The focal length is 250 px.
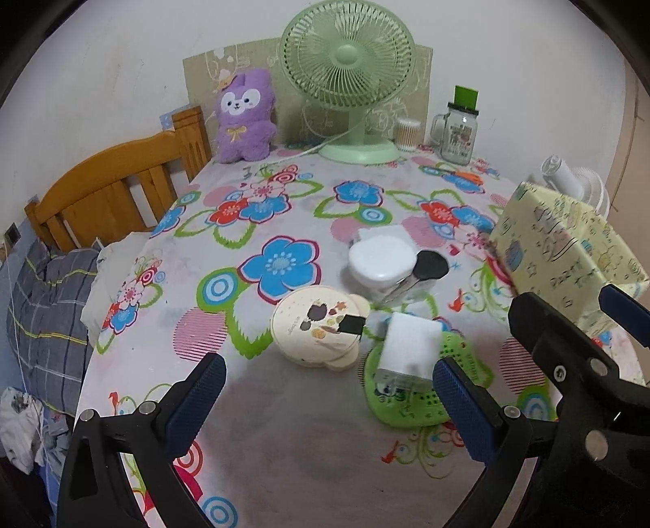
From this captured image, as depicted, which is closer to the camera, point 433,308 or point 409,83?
point 433,308

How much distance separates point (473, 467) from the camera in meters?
0.12

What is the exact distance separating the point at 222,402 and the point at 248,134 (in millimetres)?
479

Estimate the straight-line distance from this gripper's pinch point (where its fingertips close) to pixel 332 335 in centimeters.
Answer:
5.7

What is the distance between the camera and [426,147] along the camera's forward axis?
1.749 feet

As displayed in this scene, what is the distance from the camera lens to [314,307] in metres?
0.21

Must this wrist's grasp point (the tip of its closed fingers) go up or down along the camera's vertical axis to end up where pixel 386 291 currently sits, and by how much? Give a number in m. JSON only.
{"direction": "up", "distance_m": 0.029}

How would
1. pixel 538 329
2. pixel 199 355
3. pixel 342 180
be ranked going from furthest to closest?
pixel 342 180 > pixel 199 355 > pixel 538 329

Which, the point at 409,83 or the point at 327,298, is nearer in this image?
the point at 327,298

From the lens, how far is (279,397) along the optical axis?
16.3 cm

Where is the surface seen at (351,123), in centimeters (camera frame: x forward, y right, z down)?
(43.0, 4.7, -32.5)

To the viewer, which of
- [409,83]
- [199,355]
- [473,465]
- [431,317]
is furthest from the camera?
[409,83]

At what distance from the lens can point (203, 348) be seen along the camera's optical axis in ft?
0.61

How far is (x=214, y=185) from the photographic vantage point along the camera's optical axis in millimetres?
397

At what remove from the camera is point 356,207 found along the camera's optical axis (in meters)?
0.32

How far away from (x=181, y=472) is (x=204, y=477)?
0.02 meters

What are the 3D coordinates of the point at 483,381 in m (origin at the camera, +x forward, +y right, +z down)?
(0.160, 0.124, 0.078)

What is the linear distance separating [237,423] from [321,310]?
0.11 metres

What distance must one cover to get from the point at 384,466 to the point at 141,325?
25.0 centimetres

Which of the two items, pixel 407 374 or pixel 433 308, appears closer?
pixel 407 374

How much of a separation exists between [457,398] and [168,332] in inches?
9.06

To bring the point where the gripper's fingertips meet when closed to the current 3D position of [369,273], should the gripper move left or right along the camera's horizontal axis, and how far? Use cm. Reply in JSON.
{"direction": "right", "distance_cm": 3.0}

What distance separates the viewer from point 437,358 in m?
0.14

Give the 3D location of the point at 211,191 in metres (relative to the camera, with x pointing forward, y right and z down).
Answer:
(0.380, -0.203, -0.160)

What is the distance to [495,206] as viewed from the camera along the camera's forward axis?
34.2 cm

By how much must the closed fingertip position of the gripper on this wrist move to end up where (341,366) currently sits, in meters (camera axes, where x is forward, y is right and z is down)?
(0.040, 0.010, 0.024)
